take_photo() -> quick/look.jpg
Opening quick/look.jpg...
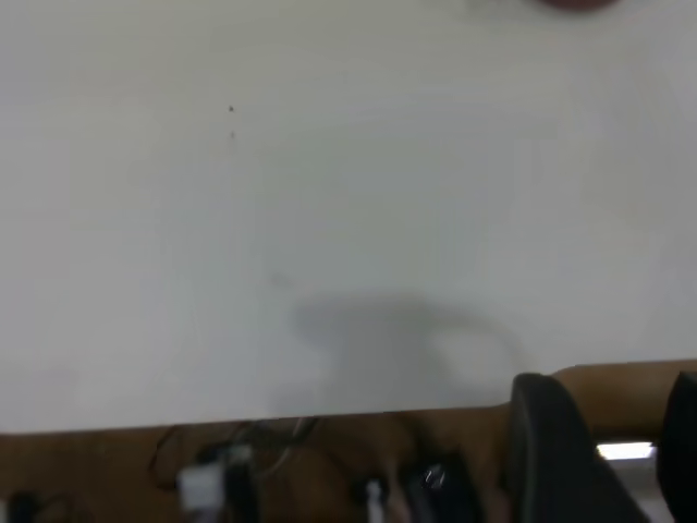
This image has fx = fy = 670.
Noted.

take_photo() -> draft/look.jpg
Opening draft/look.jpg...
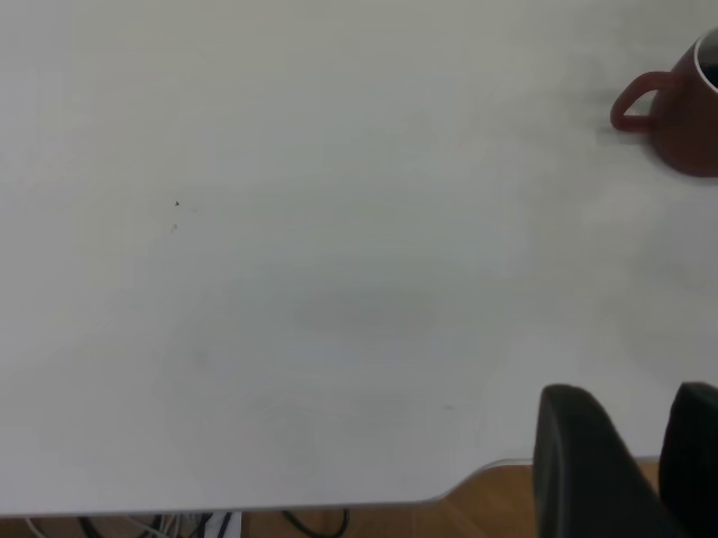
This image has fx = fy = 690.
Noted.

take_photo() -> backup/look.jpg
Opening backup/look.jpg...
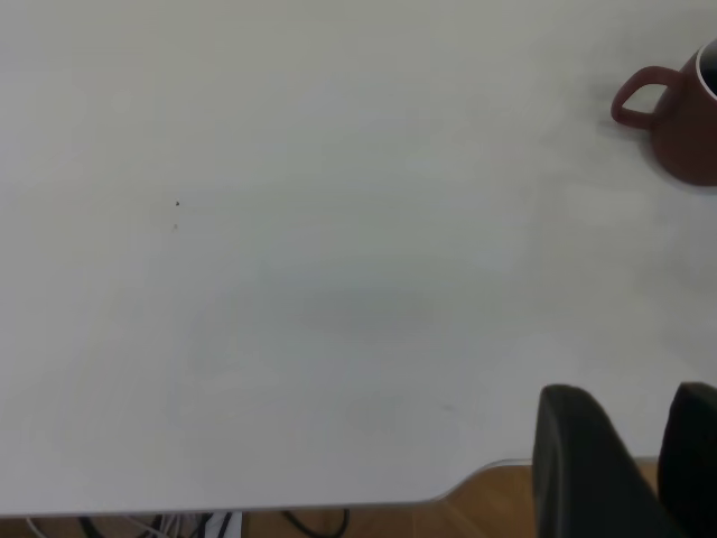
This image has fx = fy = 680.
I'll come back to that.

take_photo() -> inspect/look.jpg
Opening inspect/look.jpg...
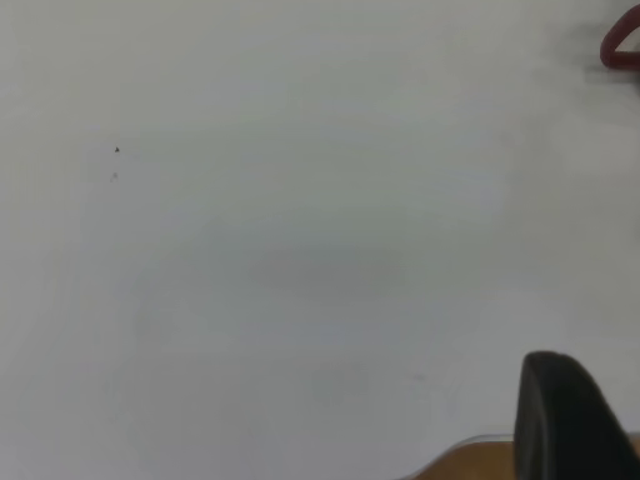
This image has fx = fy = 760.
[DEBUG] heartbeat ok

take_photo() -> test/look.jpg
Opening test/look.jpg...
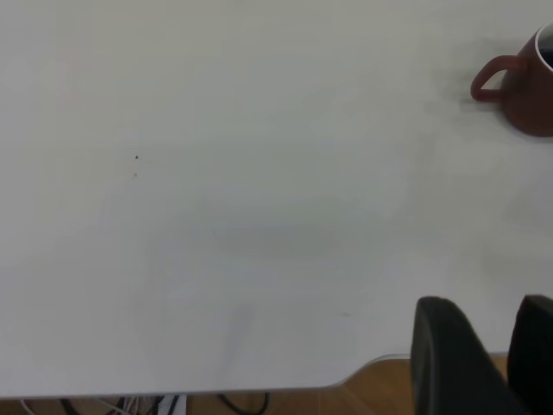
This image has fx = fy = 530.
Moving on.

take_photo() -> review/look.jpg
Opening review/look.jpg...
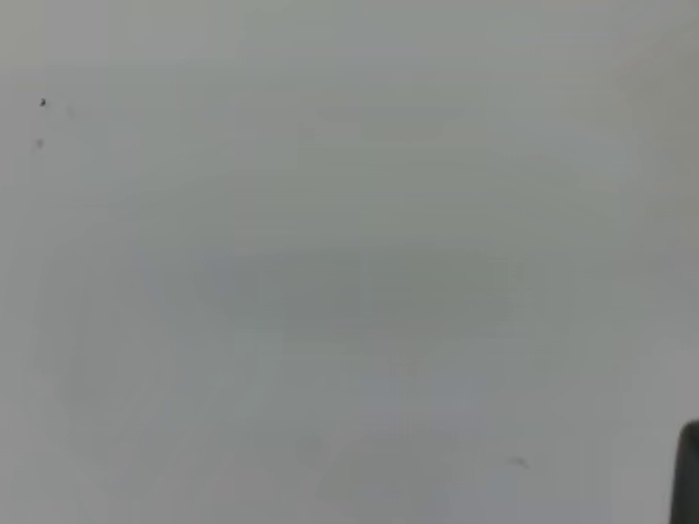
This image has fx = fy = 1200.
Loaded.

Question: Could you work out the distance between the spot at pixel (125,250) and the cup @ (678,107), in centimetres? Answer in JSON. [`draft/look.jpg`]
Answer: {"result_cm": 42.4}

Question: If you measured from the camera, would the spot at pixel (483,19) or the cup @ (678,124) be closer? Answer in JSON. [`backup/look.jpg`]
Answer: {"result": "cup @ (678,124)"}

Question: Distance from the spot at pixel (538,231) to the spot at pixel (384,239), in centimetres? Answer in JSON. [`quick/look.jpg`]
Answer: {"result_cm": 10.8}

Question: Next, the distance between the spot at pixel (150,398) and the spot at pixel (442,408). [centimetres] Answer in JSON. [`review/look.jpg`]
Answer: {"result_cm": 11.5}

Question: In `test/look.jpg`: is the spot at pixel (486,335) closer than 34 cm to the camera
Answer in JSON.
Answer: {"result": false}

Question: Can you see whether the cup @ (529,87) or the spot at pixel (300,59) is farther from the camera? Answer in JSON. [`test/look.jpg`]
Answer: {"result": "spot at pixel (300,59)"}

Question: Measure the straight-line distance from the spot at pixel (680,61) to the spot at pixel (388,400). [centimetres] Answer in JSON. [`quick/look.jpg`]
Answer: {"result_cm": 31.3}

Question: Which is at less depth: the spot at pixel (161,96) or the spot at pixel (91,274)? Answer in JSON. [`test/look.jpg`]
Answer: {"result": "spot at pixel (91,274)"}

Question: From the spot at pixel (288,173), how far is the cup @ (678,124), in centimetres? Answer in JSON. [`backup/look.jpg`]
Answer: {"result_cm": 29.8}

